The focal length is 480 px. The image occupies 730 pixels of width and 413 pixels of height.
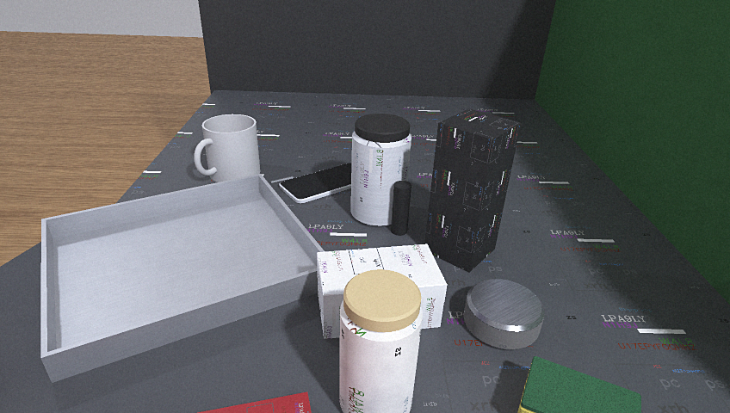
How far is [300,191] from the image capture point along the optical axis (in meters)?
0.79

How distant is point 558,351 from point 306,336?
27.5 cm

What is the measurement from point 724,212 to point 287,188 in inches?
24.27

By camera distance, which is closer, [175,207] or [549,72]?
[175,207]

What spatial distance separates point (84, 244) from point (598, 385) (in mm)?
643

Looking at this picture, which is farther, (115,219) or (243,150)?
(243,150)

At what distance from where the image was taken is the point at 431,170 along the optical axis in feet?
2.93

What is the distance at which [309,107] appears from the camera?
3.851ft

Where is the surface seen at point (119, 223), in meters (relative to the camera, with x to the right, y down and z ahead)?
(-0.358, 0.024, 0.702)

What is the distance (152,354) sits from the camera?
1.647 ft

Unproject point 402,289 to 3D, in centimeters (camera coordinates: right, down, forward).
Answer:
(3.1, 6.8, 39.4)

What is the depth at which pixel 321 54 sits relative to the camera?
3.998 ft

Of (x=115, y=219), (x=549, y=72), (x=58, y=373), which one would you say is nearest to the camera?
(x=58, y=373)

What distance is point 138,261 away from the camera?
63.0 cm

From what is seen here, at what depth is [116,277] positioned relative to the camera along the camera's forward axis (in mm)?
601

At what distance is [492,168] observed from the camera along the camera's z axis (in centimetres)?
56.8

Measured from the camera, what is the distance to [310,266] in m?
0.63

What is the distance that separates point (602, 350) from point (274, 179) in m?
0.56

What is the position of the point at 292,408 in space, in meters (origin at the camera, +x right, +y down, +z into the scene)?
(-0.066, 0.182, 0.436)

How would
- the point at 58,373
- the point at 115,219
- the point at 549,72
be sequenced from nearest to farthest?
the point at 58,373
the point at 115,219
the point at 549,72

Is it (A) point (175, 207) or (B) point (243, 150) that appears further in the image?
(B) point (243, 150)

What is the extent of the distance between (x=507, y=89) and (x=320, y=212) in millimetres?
748

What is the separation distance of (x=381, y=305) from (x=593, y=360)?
0.28 meters
